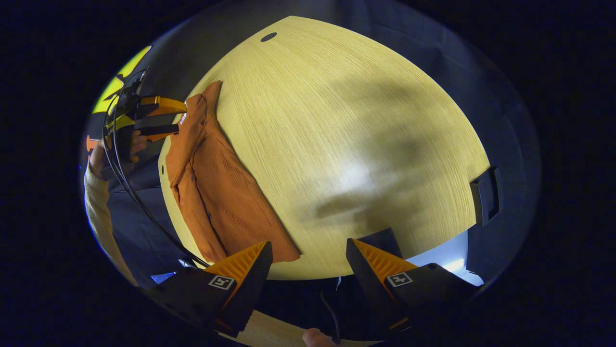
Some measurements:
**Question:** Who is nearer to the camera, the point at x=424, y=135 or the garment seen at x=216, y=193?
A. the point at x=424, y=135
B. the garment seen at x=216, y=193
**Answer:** A

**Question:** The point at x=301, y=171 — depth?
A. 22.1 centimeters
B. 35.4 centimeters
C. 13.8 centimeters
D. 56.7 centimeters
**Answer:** A

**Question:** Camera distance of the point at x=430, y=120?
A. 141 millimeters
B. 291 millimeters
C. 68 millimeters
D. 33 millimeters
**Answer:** A

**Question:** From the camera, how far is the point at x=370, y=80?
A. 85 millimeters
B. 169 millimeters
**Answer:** B

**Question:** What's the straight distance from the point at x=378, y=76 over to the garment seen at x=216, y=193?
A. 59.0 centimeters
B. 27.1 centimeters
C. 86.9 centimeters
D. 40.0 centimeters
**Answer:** D

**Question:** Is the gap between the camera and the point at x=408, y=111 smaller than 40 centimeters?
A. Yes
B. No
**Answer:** A

